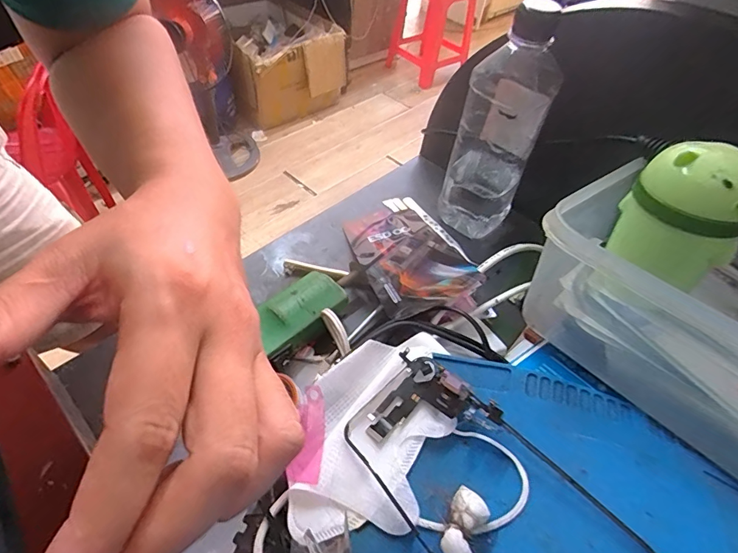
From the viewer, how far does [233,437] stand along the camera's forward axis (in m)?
0.135

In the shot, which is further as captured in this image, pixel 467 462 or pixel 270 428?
pixel 467 462

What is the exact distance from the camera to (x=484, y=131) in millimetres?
415

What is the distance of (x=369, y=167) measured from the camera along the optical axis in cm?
187.1

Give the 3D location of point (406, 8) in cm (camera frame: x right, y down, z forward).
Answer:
(19.5, -140.9, 231.7)

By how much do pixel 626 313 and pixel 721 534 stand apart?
4.42 inches

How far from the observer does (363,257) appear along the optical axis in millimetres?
397

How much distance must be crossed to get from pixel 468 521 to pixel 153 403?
158 mm

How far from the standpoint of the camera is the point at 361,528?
23.9 cm

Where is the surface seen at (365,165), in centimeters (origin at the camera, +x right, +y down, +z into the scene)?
(-1.8, -47.0, 187.0)

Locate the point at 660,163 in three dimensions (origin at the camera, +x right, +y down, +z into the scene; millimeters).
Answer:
(151, -59, 238)

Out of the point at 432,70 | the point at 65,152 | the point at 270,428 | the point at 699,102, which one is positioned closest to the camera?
the point at 270,428

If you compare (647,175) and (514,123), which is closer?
(647,175)

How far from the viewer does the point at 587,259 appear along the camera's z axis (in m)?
0.228

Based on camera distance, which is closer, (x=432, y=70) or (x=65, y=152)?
(x=65, y=152)

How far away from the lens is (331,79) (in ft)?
6.455

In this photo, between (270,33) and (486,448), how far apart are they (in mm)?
2202

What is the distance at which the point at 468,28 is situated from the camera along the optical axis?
8.226ft

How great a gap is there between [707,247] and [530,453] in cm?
13.8

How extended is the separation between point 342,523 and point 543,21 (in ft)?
1.118

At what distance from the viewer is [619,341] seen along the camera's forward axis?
264 mm

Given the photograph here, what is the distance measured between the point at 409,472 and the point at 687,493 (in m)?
0.133

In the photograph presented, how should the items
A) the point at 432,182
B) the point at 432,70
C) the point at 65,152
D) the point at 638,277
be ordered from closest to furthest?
1. the point at 638,277
2. the point at 432,182
3. the point at 65,152
4. the point at 432,70
